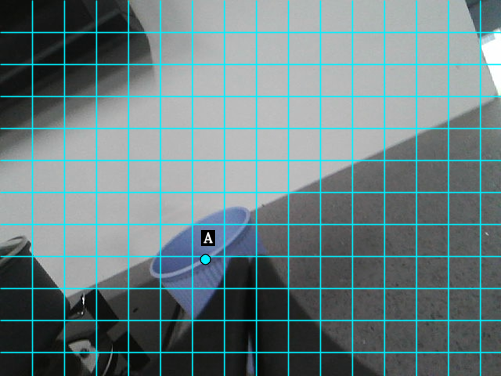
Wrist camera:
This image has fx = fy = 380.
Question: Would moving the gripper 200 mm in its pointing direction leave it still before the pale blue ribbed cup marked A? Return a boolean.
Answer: False

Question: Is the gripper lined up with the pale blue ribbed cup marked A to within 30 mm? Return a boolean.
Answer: False

